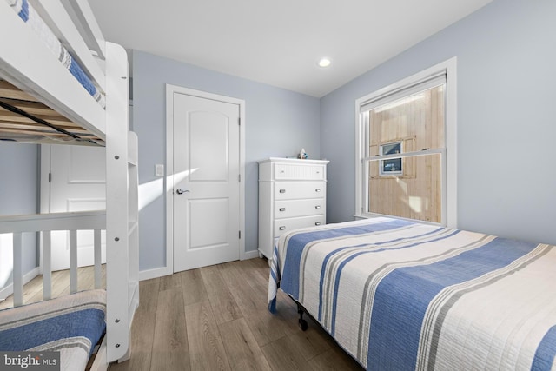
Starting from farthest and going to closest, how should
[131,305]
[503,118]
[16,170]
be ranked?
[16,170]
[503,118]
[131,305]

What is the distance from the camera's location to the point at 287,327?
1.41 metres

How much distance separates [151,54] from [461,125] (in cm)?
296

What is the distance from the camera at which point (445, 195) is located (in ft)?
6.01

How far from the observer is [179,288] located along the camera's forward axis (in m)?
1.93

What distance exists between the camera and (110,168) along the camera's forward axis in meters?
0.94

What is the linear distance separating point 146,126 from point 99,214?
1265mm

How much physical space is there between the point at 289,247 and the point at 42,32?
4.36 feet

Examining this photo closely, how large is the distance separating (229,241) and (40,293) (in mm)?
1670

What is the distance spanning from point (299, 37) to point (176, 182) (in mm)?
1880

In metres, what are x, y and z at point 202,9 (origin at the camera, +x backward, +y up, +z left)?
(-1.60, 1.35, 0.57)

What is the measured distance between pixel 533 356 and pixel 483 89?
1.83 metres

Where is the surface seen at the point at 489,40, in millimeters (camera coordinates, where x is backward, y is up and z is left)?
(-1537, 1068, -1558)

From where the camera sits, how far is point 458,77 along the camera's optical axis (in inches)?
67.1

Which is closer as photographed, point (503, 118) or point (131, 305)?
point (131, 305)

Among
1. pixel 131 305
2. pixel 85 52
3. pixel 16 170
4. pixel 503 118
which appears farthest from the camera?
pixel 16 170

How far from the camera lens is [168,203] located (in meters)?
2.22

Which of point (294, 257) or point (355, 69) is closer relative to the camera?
point (294, 257)

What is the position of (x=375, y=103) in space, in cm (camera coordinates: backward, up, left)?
(-240, 94, -112)

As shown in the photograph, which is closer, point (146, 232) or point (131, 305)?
point (131, 305)

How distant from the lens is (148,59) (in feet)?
7.01

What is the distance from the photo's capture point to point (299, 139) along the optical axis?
120 inches

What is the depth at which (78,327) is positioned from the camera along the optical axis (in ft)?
2.56
